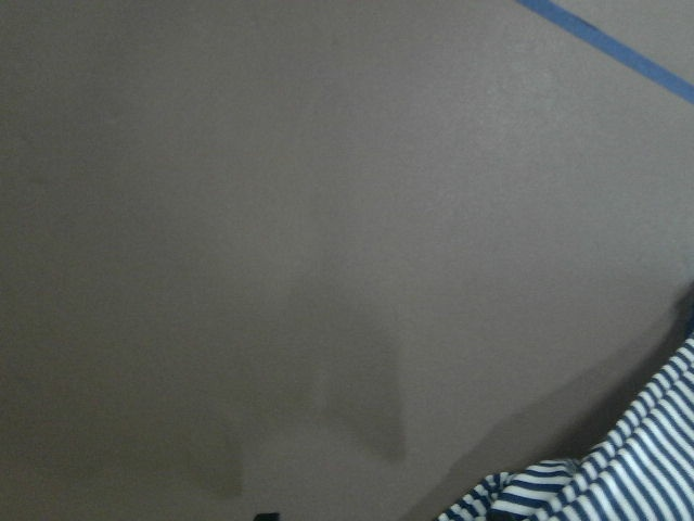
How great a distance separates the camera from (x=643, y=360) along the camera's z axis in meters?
0.225

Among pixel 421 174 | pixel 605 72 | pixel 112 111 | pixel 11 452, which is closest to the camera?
pixel 11 452

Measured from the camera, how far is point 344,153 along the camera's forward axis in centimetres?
20.2

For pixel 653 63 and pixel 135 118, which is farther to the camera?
pixel 653 63

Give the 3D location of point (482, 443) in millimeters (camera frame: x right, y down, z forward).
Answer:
(54, 72, 202)

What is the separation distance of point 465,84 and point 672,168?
0.367 ft

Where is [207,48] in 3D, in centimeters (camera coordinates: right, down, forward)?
(-5.4, -8.3, 19.5)

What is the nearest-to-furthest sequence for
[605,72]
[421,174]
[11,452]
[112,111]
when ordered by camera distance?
[11,452], [112,111], [421,174], [605,72]

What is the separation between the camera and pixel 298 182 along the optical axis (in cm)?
19.6

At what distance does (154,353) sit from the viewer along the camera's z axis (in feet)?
0.577

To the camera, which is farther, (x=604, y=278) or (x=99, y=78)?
(x=604, y=278)

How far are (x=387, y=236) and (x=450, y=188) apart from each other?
1.39 inches

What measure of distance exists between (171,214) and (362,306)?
0.079m

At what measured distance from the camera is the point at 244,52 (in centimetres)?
19.8

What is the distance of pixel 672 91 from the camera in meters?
0.246

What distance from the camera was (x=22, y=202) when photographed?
0.173 m

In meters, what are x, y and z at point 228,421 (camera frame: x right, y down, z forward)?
(-0.042, 0.056, 0.178)

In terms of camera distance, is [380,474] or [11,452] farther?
[380,474]

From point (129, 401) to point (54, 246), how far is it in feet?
0.193

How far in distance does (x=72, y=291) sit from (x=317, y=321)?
86mm

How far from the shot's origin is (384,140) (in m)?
0.207

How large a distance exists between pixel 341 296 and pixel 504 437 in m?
0.089

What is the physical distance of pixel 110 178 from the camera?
181 millimetres
